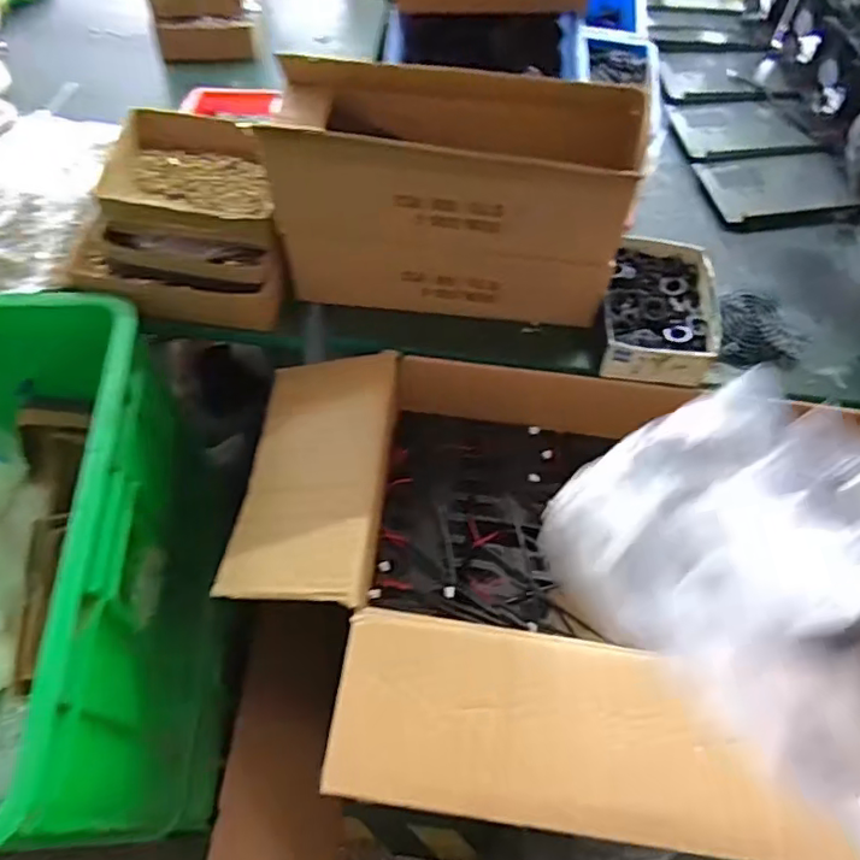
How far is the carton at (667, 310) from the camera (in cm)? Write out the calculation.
Opposite edges: (660, 239), (660, 384)
Real size ≈ 15.2 cm
Size in the image = 384 - 239 = 145 px
Focal length ≈ 680 px
Depth = focal length × real size / size in the image = 680 × 15.2 / 145 = 71.3 cm
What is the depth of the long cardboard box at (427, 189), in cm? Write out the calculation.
Opposite edges: (255, 134), (644, 172)
Real size ≈ 37.1 cm
Size in the image = √((644 - 255)² + (172 - 134)²) = 391 px
Depth = focal length × real size / size in the image = 680 × 37.1 / 391 = 64.5 cm
